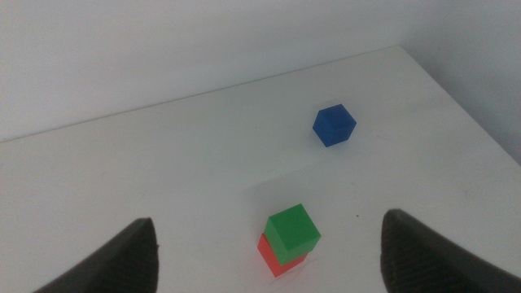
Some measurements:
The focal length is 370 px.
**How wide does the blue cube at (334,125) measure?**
About 7.0 centimeters

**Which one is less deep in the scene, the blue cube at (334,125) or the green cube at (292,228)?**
The green cube

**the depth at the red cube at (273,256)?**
About 50.4 centimeters

